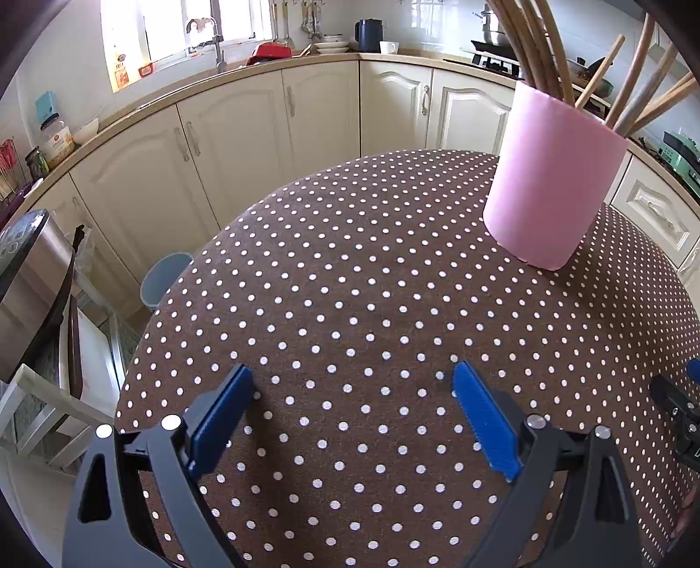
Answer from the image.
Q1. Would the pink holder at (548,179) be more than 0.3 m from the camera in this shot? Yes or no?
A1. no

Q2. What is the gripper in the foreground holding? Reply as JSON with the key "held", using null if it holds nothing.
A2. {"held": null}

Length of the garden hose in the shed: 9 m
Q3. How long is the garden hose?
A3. 9 m

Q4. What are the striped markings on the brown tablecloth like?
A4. It has white dots, not stripes.

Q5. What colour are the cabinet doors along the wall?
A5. Cream.

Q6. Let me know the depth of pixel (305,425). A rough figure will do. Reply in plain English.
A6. Depth: 0.10 m.

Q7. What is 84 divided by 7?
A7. 12

